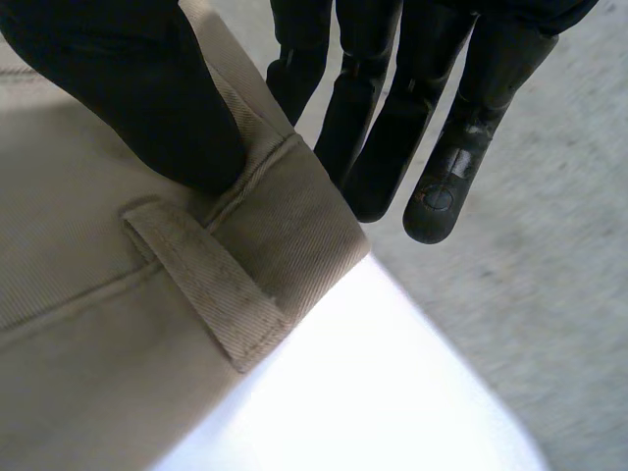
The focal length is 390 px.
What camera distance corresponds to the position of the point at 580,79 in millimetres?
454

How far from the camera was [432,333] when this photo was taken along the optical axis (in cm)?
53.8

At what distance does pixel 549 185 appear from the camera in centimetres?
48.5

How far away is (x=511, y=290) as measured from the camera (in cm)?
52.2

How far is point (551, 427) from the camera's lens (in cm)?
53.4

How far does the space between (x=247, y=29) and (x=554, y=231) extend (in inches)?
20.29

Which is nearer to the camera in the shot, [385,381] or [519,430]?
[385,381]

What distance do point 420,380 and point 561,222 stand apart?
27.6 centimetres

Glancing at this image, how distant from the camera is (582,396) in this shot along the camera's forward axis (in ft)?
1.687

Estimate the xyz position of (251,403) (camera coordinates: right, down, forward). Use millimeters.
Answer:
(-34, 98, 219)

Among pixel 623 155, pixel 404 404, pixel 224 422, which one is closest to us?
pixel 224 422

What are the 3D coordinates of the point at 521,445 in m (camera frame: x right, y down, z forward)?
(0.279, 0.283, 0.506)

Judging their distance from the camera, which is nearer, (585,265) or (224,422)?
(224,422)

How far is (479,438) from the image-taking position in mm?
420

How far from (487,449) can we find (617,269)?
276mm

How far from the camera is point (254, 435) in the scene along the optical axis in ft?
0.674

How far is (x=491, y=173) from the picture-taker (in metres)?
0.505

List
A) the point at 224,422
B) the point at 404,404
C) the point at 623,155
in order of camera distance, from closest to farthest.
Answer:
the point at 224,422 < the point at 404,404 < the point at 623,155

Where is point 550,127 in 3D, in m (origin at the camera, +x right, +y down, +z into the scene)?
(0.297, -0.130, 0.473)

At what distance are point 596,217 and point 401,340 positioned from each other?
288 millimetres

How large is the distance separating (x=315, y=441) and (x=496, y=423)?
0.364 m

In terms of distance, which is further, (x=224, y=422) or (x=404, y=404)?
(x=404, y=404)

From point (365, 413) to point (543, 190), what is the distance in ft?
1.226
